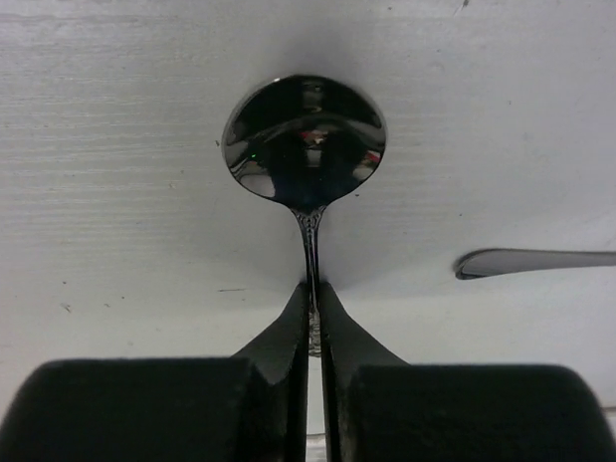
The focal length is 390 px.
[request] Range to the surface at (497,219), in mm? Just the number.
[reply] 123
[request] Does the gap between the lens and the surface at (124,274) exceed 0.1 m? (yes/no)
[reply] yes
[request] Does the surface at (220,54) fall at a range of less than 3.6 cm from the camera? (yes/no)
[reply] no
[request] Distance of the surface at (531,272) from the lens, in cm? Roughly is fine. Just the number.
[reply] 15
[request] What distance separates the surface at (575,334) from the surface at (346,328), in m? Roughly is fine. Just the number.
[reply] 0.18
